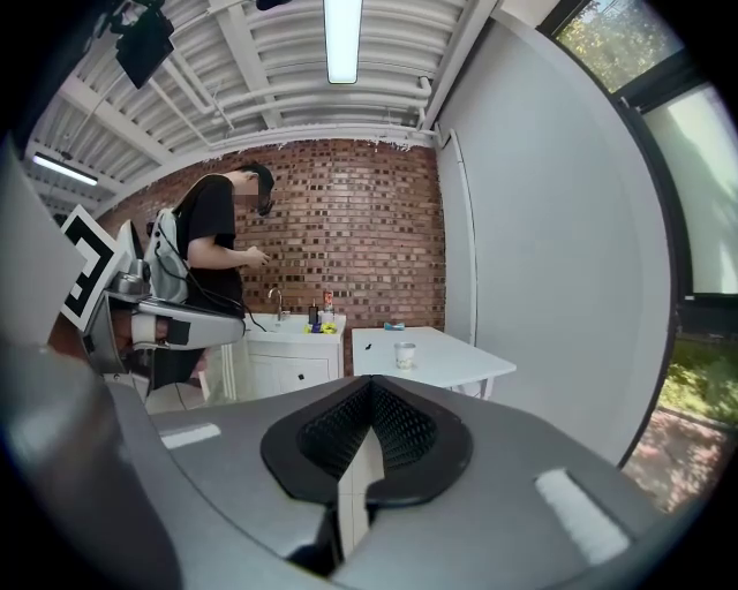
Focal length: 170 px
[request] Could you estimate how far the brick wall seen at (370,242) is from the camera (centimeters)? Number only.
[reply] 136
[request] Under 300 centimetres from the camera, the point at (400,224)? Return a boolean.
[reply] True
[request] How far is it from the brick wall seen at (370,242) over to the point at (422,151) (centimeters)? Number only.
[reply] 111
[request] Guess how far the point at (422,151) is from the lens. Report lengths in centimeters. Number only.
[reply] 140
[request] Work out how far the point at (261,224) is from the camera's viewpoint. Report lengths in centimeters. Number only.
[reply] 128
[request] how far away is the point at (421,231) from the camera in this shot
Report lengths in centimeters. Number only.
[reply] 139
